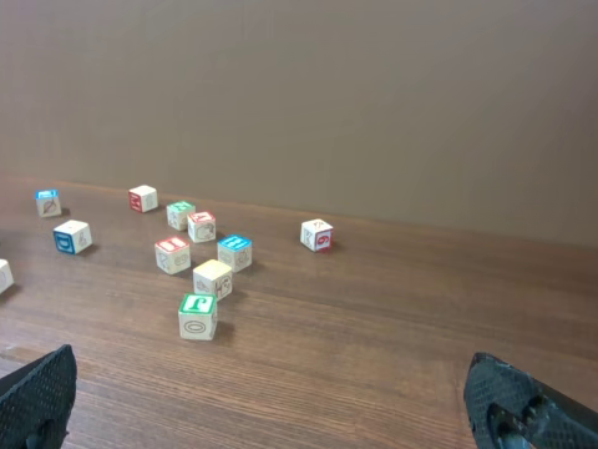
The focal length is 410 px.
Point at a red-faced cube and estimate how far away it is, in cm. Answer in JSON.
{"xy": [315, 230], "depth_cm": 51.7}
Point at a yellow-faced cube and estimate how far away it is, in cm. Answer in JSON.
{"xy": [213, 273], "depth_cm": 41.5}
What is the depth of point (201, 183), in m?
0.667
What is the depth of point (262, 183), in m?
0.641
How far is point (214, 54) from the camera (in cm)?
57.4
